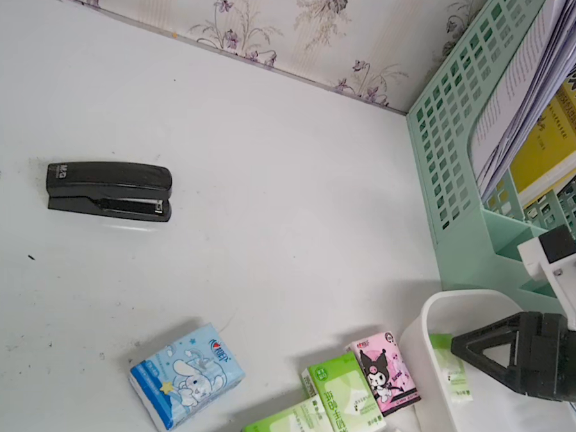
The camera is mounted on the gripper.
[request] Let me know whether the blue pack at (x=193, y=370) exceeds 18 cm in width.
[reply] no
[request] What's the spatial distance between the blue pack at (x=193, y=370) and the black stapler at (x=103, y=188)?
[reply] My estimate is 17.1 cm.
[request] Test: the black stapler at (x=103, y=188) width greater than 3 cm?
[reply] yes
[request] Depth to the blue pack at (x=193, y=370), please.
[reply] Maybe 35.0 cm.
